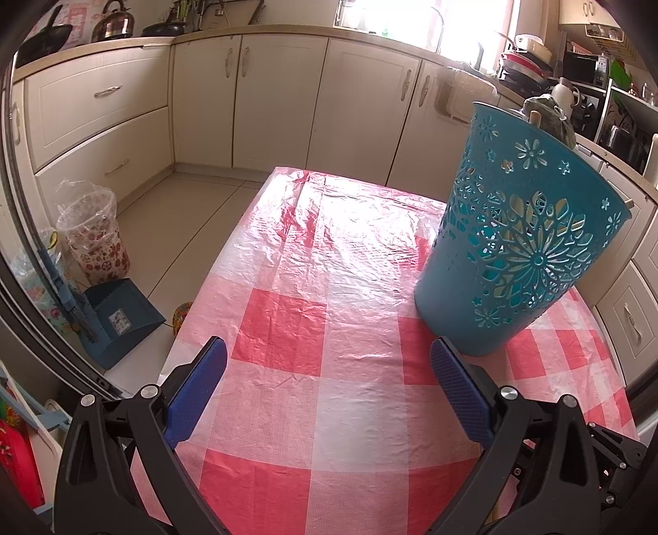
Of the surface at (441, 186) and the surface at (244, 452), the one with the larger depth is the surface at (441, 186).
From the camera's viewpoint, the closer of the surface at (242, 272) and the surface at (273, 398) is the surface at (273, 398).
Comparing the surface at (218, 281) with the surface at (171, 271), the nearer to the camera is the surface at (218, 281).
The camera depth at the surface at (149, 153) is 89.6 centimeters.
Going straight from the surface at (149, 153) to the surface at (171, 271) covers 67.6 centimeters.
